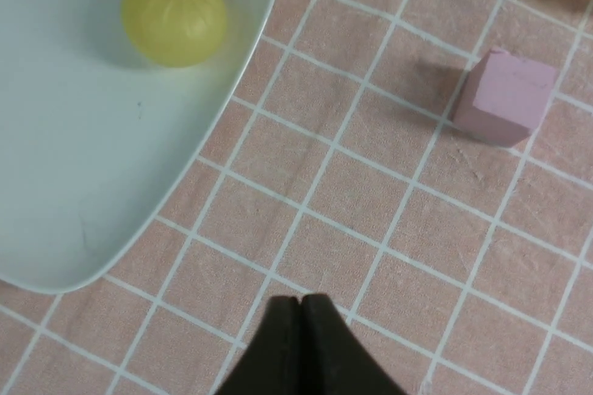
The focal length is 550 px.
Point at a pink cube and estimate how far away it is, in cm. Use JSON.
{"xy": [503, 103], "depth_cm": 28.0}
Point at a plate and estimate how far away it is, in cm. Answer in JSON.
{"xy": [41, 133], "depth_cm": 31.8}
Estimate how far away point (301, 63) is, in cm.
32.5
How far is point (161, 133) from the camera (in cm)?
31.4
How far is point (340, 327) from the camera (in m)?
0.099
